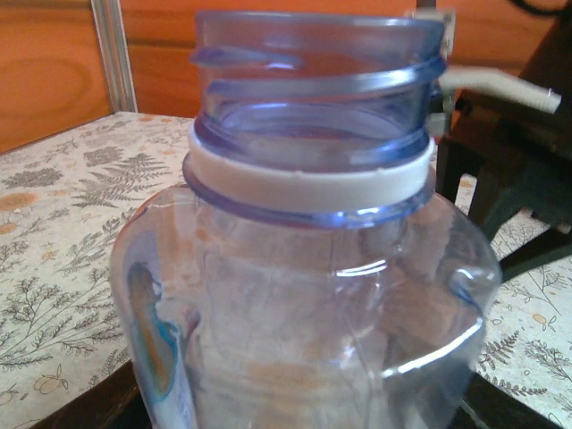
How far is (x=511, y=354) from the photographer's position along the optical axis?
21.8 centimetres

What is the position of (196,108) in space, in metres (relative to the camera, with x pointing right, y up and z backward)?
(-0.180, 0.209, -0.692)

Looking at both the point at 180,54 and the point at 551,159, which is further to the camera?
the point at 180,54

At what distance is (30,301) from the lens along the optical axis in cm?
24.1

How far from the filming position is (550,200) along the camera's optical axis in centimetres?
15.2

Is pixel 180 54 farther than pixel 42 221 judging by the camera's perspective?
Yes

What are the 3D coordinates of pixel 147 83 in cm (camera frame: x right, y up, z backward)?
(-27.8, 26.1, -69.4)

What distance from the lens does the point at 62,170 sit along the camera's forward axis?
430 mm

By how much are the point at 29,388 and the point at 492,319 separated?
0.290 metres

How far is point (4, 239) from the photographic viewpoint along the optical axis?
30.2 cm

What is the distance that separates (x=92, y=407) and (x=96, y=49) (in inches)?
29.60

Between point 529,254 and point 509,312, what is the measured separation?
3.70 inches

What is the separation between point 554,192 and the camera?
0.149 meters

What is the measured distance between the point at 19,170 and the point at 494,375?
52.6 centimetres

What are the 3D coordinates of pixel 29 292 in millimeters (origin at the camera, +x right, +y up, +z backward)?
(-185, -57, -247)

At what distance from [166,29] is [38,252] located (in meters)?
0.509

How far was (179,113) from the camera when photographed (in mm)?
706

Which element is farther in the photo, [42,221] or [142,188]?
[142,188]

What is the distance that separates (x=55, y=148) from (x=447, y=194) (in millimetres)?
517

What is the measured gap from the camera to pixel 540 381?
0.203 metres

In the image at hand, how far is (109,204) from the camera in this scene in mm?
362

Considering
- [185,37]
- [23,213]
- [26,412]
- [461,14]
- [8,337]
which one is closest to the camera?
[26,412]

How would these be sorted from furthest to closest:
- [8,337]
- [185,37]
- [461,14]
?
1. [185,37]
2. [461,14]
3. [8,337]
